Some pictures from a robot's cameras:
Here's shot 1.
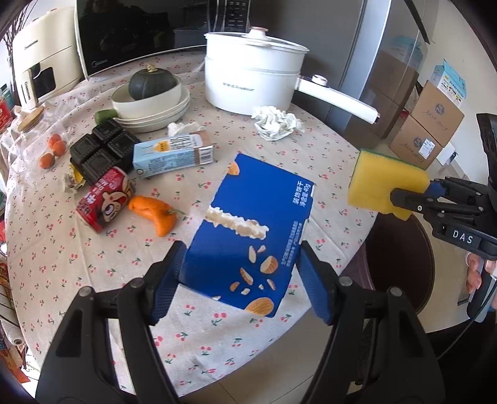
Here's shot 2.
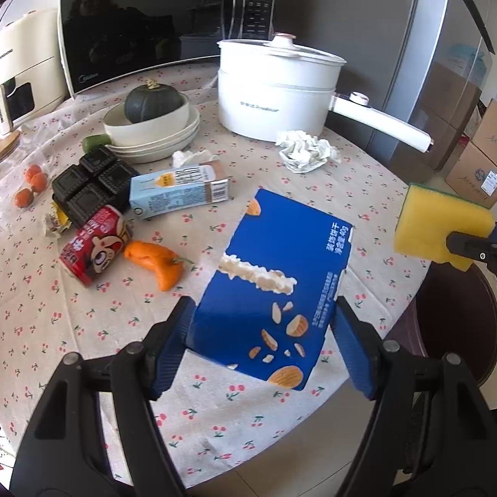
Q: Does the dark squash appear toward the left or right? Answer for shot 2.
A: left
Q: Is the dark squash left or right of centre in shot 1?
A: left
